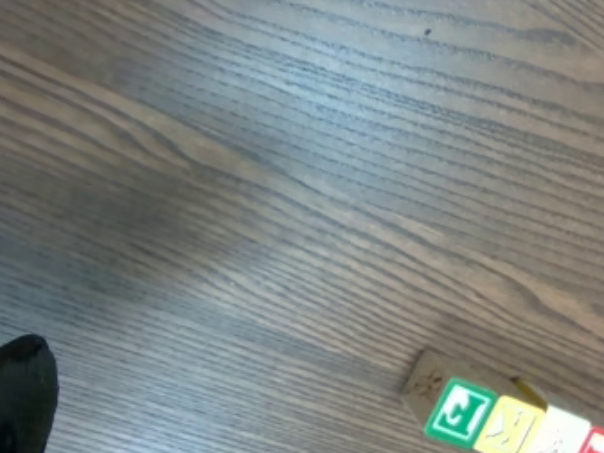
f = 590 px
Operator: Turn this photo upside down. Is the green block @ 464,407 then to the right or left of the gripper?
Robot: left
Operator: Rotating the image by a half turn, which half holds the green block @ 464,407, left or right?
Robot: left
